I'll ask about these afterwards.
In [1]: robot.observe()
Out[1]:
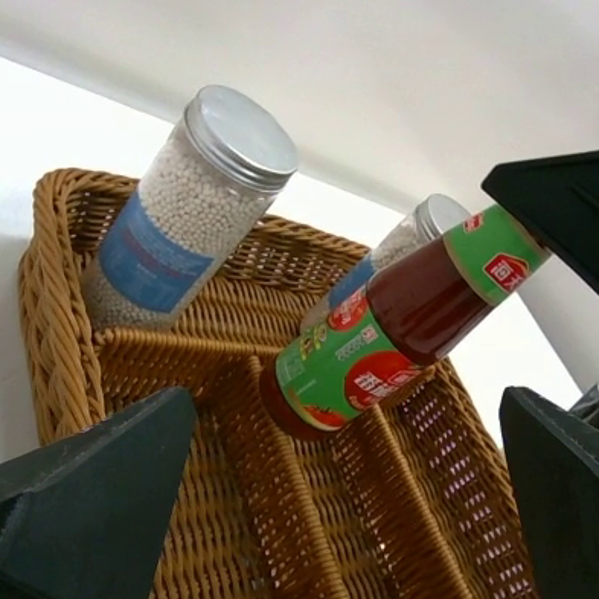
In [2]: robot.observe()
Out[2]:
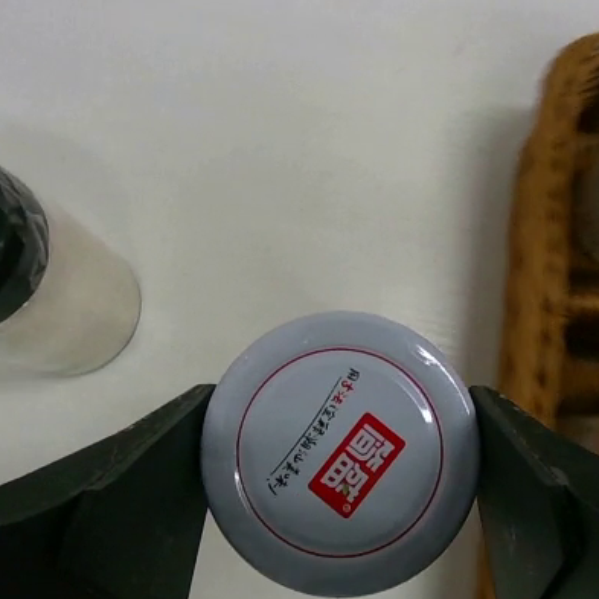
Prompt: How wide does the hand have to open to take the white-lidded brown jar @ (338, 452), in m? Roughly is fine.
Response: 0.06 m

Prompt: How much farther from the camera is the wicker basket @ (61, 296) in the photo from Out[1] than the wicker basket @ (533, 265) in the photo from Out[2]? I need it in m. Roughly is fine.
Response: 0.04 m

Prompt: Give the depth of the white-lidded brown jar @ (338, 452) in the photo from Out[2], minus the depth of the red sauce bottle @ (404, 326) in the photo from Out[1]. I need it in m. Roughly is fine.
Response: -0.13 m

